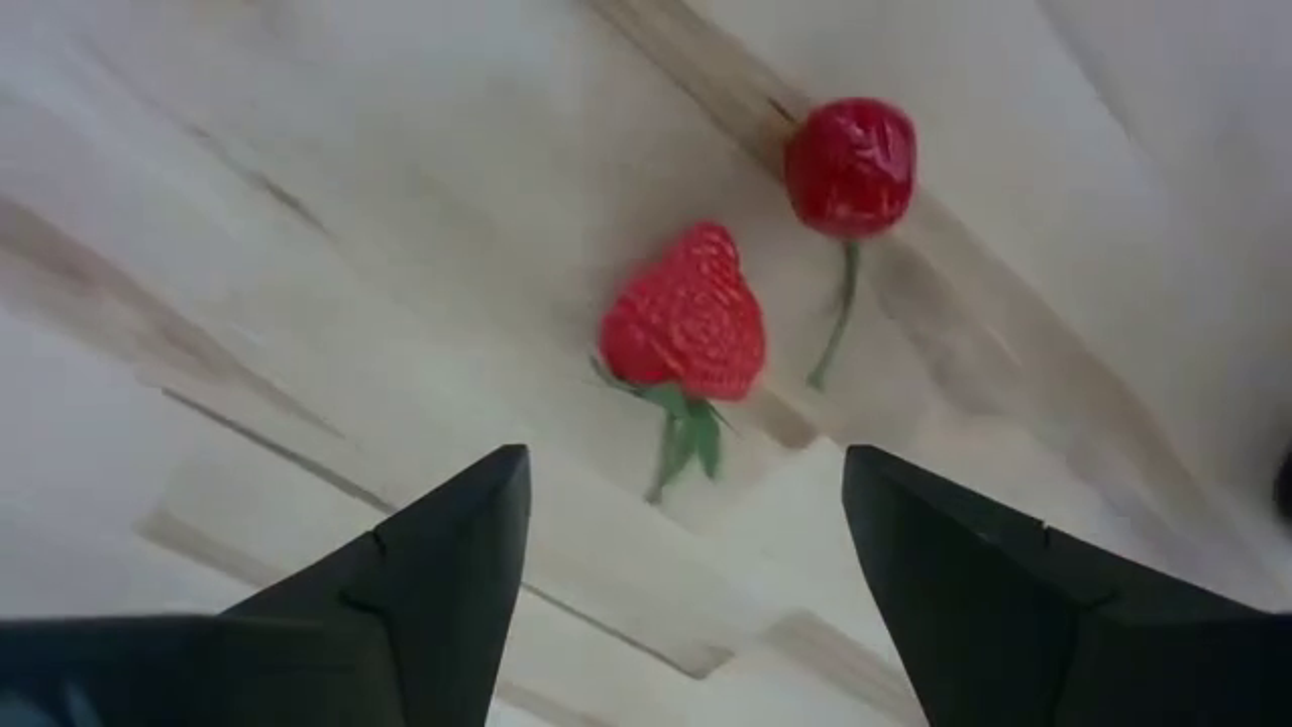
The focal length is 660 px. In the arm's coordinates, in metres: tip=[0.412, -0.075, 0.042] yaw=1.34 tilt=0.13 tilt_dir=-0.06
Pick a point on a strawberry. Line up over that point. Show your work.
Strawberry: pixel (687, 322)
Spot straight below the gripper: (698, 415)
Offset right in the picture ≈ -0.002 m
Offset up in the picture ≈ 0.019 m
Picture right, in the arm's axes = (cos(yaw), sin(yaw)) = (cos(1.34), sin(1.34)) = (0.229, 0.973)
Picture up, in the arm's axes = (-sin(yaw), cos(yaw)) = (-0.973, 0.229)
Move = offset right · picture right + offset up · picture up = -0.002 · (0.229, 0.973) + 0.019 · (-0.973, 0.229) = (-0.019, 0.002) m
Goal = tip + move = (0.412, -0.075) + (-0.019, 0.002) = (0.393, -0.073) m
Distance to move = √((-0.019)² + 0.002²) = 0.019 m
Already lined up (within 0.02 m)? 0.019 < 0.02, so yes
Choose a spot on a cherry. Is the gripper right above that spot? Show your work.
Cherry: pixel (852, 166)
Spot straight below the gripper: (698, 415)
Offset right in the picture ≈ 0.027 m
Offset up in the picture ≈ 0.044 m
Picture right, in the arm's axes = (cos(yaw), sin(yaw)) = (cos(1.34), sin(1.34)) = (0.229, 0.973)
Picture up, in the arm's axes = (-sin(yaw), cos(yaw)) = (-0.973, 0.229)
Move = offset right · picture right + offset up · picture up = 0.027 · (0.229, 0.973) + 0.044 · (-0.973, 0.229) = (-0.037, 0.036) m
Goal = tip + move = (0.412, -0.075) + (-0.037, 0.036) = (0.375, -0.039) m
Distance to move = √((-0.037)² + 0.036²) = 0.052 m
Lined up (within 0.02 m)? 0.052 ≥ 0.02, so no
